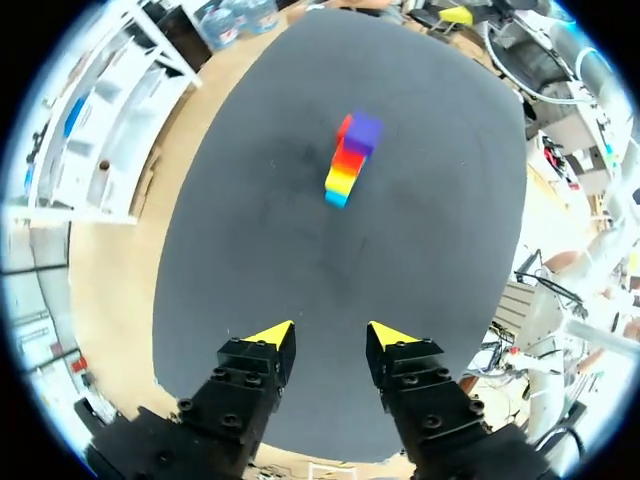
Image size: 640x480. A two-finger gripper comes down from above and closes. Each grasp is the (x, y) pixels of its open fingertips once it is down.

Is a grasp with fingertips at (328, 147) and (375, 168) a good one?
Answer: Yes

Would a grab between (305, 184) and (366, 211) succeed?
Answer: No

